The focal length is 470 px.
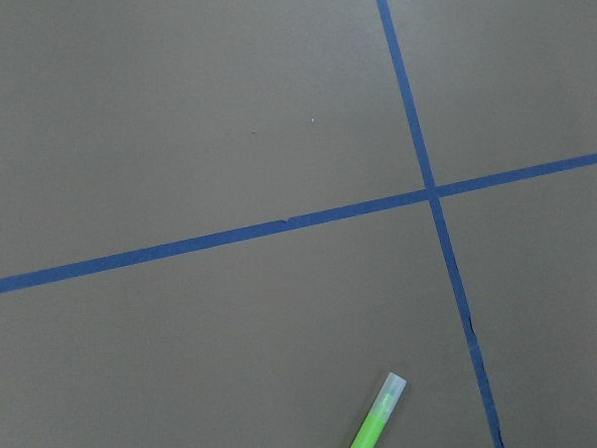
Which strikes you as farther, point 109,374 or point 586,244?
point 586,244

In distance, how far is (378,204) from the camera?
40.1 cm

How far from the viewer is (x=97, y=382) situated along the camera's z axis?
339 millimetres

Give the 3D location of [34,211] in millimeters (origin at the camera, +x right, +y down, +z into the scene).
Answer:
(-193, -9, 346)

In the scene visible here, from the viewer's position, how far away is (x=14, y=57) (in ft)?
1.174

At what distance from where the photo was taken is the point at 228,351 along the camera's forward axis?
1.179ft

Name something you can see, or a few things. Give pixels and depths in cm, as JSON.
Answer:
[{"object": "green pen", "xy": [372, 425], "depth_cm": 35.9}]

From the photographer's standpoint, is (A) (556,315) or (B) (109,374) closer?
(B) (109,374)

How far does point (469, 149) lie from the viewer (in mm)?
426

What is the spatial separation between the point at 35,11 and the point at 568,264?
19.78 inches

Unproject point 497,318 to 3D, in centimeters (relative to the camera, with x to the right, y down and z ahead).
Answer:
(17.5, 8.3, 40.8)

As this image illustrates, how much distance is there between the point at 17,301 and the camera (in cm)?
33.6

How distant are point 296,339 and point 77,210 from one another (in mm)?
194

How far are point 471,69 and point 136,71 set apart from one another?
30.1cm

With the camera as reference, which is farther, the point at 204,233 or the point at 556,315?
the point at 556,315

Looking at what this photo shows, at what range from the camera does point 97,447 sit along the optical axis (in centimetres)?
33.3

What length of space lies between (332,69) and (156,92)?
0.493 ft

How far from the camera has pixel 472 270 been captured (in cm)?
40.9
